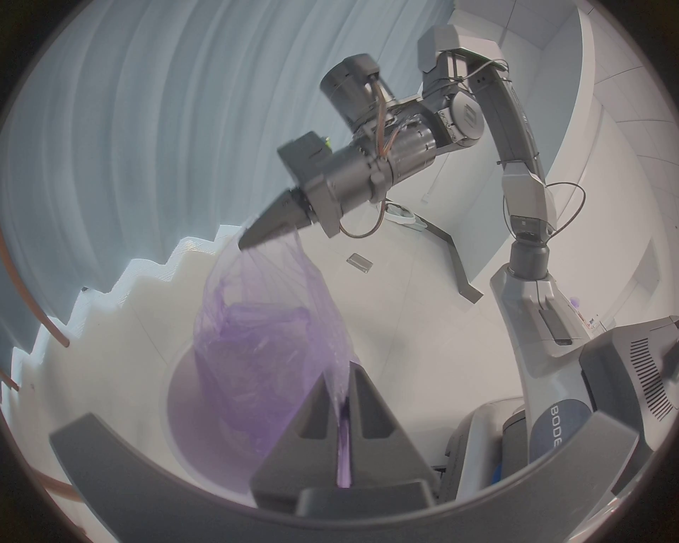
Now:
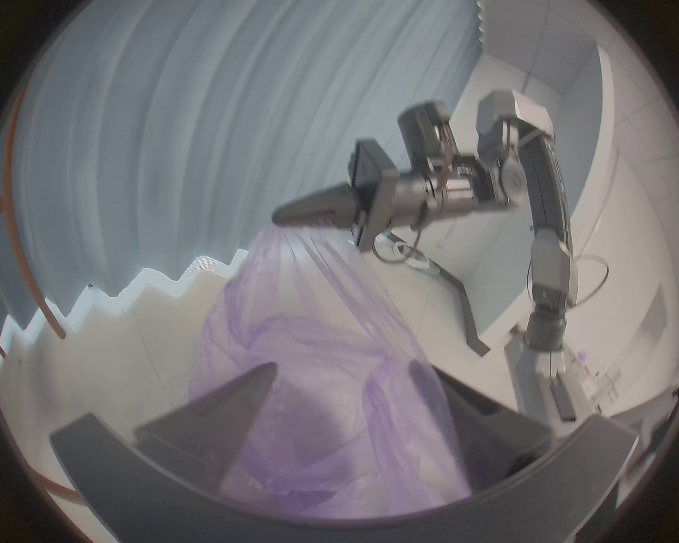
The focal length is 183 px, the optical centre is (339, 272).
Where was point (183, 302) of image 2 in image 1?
[175, 283]
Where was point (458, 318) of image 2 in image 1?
[449, 268]
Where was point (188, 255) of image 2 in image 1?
[172, 237]
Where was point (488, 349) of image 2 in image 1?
[480, 295]
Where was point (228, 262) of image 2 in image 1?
[212, 238]
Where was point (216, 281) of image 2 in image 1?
[204, 258]
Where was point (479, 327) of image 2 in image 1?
[469, 274]
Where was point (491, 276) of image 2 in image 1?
[478, 226]
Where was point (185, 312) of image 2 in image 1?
[179, 293]
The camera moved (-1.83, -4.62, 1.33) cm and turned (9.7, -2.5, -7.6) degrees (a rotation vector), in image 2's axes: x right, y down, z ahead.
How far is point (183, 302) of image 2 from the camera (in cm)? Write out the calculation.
In image 1: (175, 283)
Lens distortion: too large to triangulate
Depth ≈ 48.2 cm
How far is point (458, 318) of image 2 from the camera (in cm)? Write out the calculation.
In image 1: (449, 268)
Lens distortion: too large to triangulate
Depth ≈ 121.9 cm
